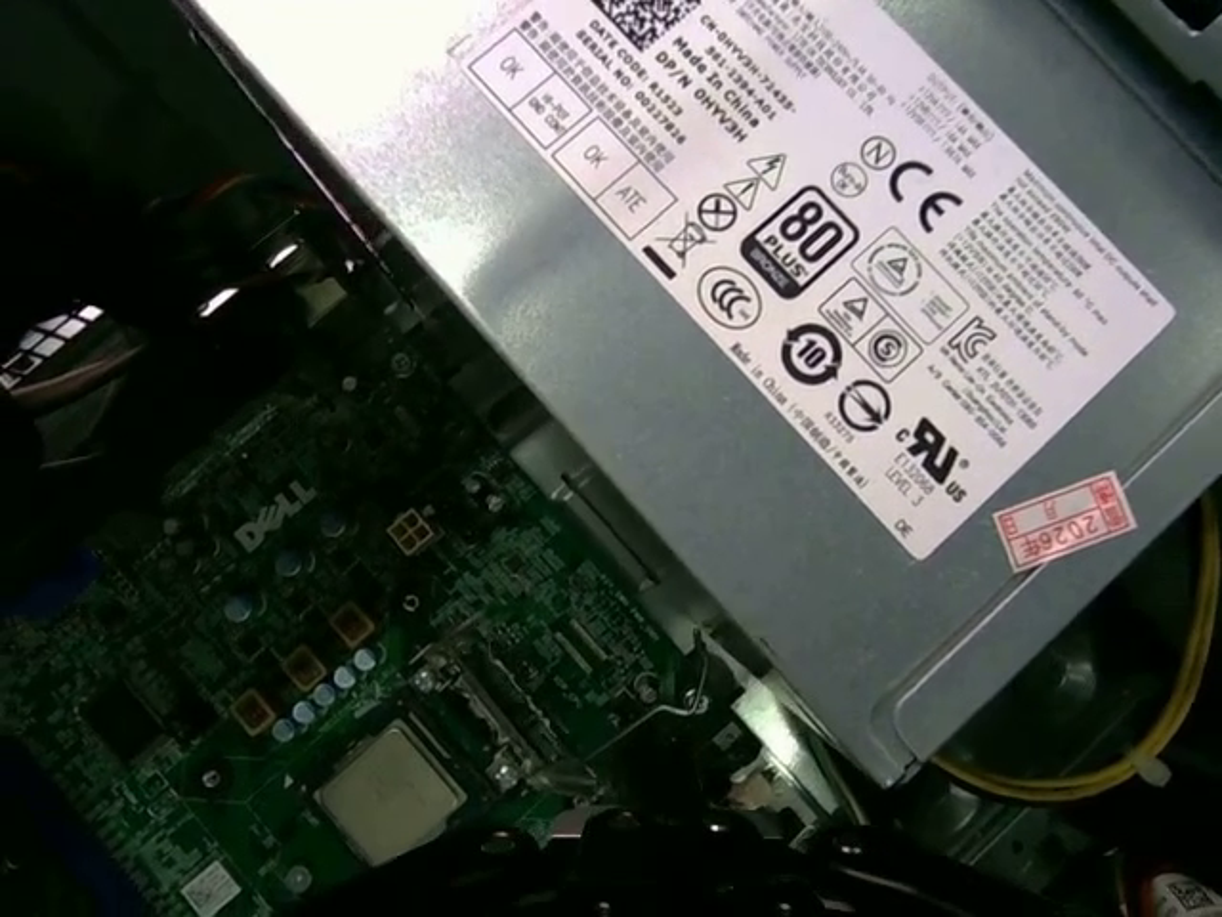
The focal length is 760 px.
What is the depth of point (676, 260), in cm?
8.6
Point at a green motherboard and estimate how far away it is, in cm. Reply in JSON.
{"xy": [350, 650], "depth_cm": 21.8}
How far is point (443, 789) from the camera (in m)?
0.211
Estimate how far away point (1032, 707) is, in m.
0.232
